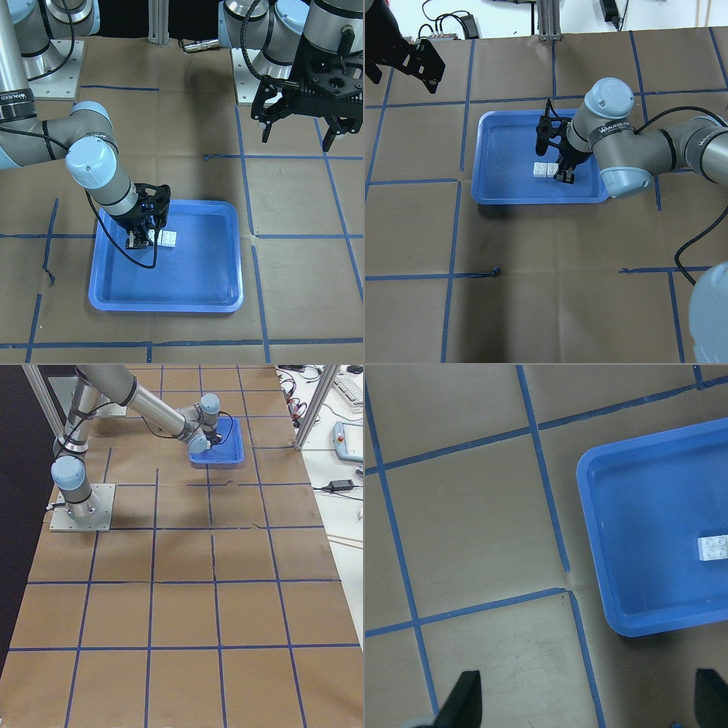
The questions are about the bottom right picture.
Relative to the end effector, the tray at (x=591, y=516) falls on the right.
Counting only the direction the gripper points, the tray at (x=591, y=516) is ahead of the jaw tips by 33.1 cm.
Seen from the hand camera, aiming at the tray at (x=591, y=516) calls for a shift up.
